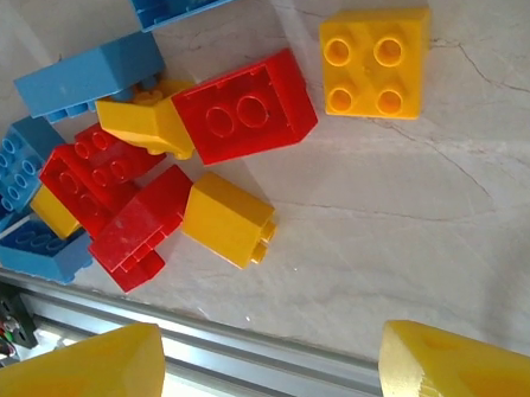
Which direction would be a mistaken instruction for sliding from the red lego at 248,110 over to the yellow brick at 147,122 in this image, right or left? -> Right.
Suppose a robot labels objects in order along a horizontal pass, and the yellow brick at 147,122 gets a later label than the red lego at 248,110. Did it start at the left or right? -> Right.
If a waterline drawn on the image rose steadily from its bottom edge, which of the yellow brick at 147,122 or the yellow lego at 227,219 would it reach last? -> The yellow brick.
